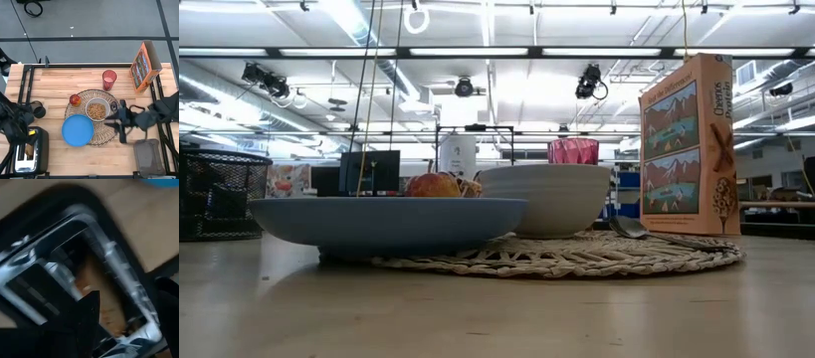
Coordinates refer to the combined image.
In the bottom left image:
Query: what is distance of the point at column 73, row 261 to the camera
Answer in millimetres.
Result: 152 mm
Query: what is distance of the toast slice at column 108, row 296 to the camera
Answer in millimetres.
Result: 177 mm
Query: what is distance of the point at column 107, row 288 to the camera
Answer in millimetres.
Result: 174 mm
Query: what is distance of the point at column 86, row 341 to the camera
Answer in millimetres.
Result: 75 mm
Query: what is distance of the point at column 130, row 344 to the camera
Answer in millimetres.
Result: 230 mm
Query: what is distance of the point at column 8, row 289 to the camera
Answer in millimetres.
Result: 150 mm
